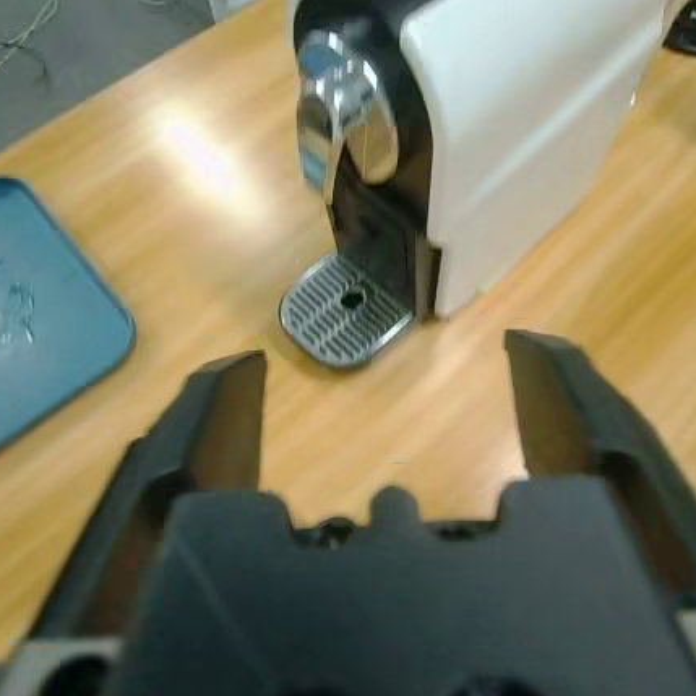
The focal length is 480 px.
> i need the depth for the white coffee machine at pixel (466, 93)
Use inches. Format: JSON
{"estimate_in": 7.6}
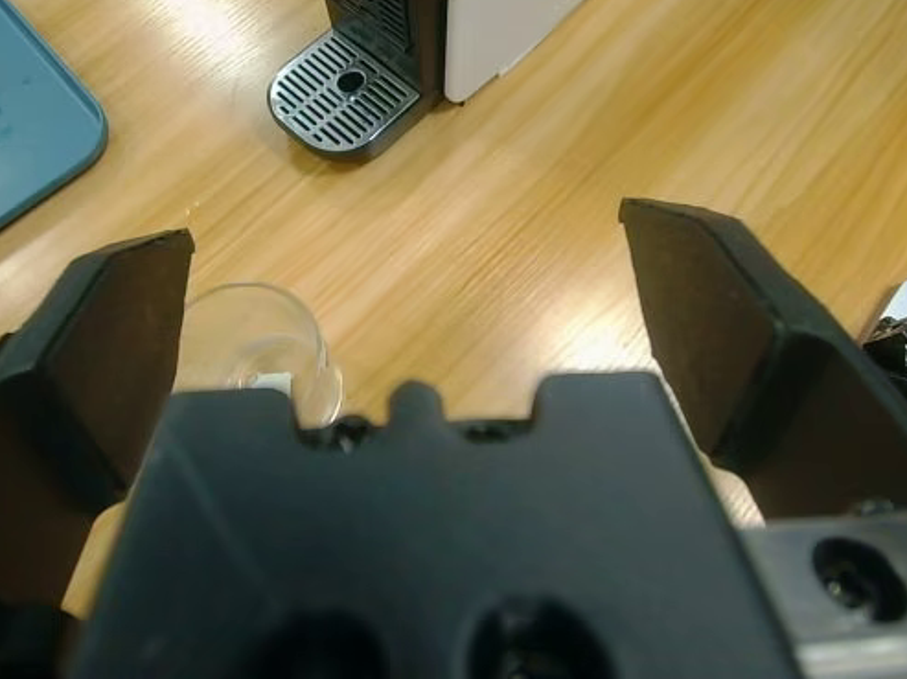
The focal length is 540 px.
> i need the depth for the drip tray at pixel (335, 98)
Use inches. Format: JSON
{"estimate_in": 13.8}
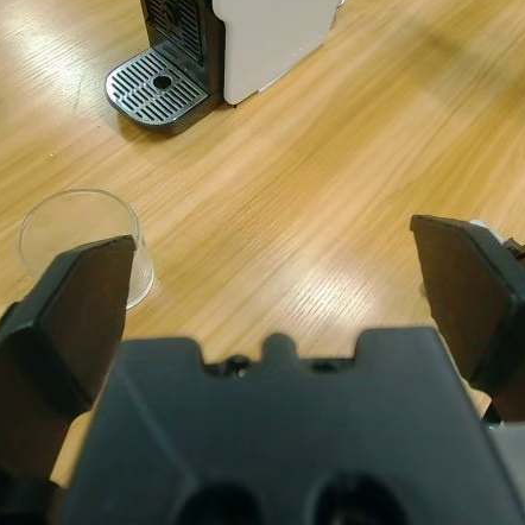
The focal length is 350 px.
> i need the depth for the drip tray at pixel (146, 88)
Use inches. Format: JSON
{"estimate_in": 13.6}
